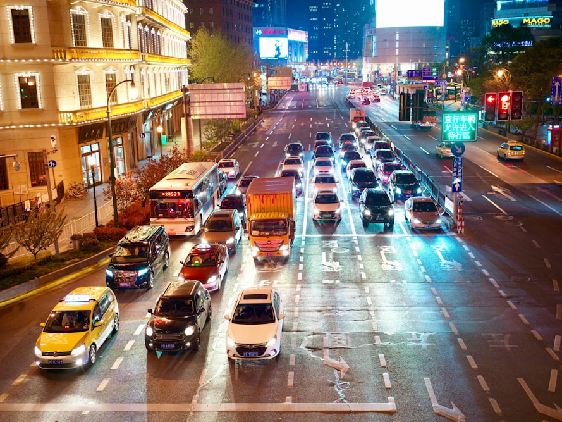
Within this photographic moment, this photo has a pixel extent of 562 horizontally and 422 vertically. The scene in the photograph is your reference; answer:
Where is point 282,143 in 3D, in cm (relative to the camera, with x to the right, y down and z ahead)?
(24, -850, 7538)

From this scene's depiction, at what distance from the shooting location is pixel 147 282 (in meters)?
25.8

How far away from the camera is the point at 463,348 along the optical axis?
19251 mm

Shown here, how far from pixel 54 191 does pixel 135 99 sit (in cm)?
1383

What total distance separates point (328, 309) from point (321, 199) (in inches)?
580

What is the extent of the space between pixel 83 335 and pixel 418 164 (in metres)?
43.2

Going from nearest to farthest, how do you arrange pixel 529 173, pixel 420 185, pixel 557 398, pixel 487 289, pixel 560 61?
1. pixel 557 398
2. pixel 487 289
3. pixel 420 185
4. pixel 529 173
5. pixel 560 61

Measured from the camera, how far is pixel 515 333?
20250 millimetres

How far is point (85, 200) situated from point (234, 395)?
30.8 metres

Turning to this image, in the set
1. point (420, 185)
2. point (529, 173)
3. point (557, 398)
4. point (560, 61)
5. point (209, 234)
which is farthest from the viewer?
point (560, 61)

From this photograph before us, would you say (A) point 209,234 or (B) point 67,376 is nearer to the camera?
(B) point 67,376

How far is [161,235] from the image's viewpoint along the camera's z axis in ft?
95.3

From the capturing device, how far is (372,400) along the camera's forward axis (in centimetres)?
1628

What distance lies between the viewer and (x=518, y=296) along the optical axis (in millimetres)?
23832

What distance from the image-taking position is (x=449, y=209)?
36.9 m

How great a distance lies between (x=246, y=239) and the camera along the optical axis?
3424 centimetres

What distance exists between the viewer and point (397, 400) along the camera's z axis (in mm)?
16194

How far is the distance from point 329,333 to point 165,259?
11.1 m

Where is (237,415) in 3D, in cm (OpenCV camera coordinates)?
(-114, 534, 1567)

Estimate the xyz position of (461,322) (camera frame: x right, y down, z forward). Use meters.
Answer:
(6.42, 3.99, 21.32)

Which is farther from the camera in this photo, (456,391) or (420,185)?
(420,185)

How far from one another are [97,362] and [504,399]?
12256mm

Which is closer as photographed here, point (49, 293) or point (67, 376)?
point (67, 376)
